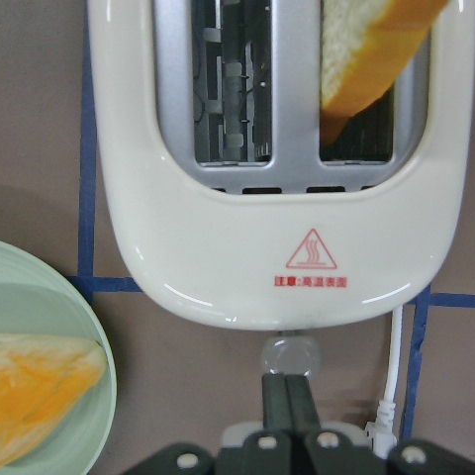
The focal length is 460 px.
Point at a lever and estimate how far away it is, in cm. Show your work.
Position in the image: (290, 352)
Edge pixels: (263, 349), (320, 357)
Span in the image = sqrt((320 - 263)^2 + (357 - 349)^2) = 58 px
Physical span: about 2.3 cm
Depth = focal length * physical span / span in the image = 460 * 2.3 / 58 = 18.2 cm
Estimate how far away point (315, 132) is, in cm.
15.5
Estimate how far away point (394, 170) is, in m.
0.16
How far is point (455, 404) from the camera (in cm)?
34.4
